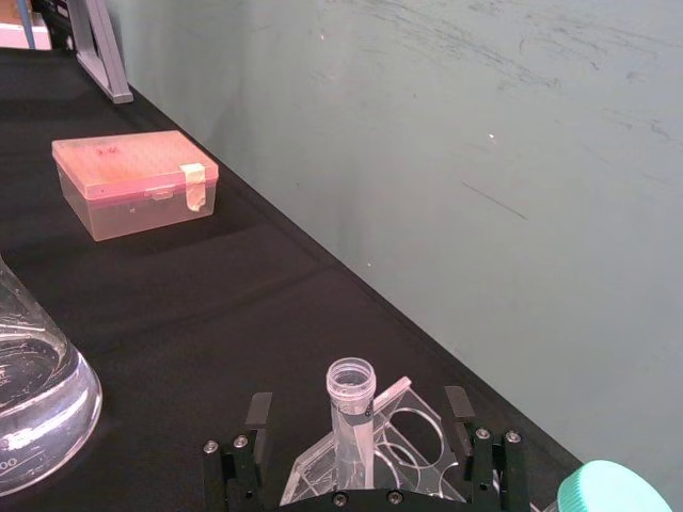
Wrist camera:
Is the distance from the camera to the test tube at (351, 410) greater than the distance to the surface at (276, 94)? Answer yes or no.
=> No.
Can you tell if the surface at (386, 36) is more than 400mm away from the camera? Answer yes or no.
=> Yes.
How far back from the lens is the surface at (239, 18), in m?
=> ~0.921m.
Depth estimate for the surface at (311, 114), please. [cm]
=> ~86.0cm.
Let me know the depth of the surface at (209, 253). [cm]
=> ~38.0cm.
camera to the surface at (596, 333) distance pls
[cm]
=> ~59.7cm.
